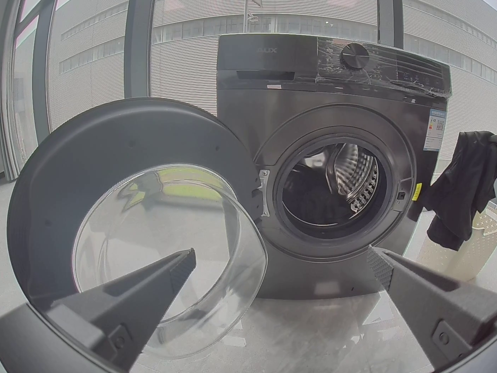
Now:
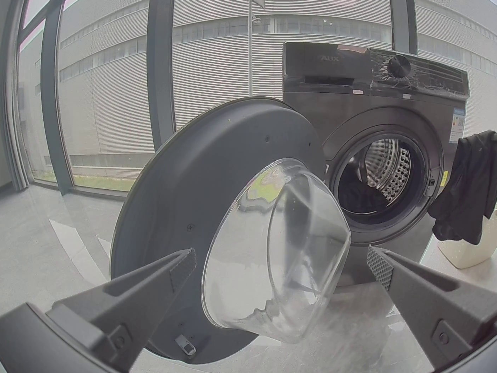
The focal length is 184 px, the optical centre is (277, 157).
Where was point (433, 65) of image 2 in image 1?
[402, 55]
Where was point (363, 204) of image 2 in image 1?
[323, 214]
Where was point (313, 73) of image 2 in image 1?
[245, 68]
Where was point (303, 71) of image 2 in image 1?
[237, 65]
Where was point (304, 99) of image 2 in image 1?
[237, 97]
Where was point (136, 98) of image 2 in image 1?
[116, 95]
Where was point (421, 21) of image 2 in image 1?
[413, 22]
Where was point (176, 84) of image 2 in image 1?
[153, 81]
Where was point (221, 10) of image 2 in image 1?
[199, 7]
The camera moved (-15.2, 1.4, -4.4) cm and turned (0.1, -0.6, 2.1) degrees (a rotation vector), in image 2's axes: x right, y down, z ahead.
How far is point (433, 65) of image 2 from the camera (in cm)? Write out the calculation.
Same point in image 1: (402, 55)
Lens distortion: too large to triangulate
Depth ≈ 38.9 cm
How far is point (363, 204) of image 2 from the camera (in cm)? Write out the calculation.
Same point in image 1: (323, 214)
Lens distortion: too large to triangulate
Depth ≈ 61.8 cm
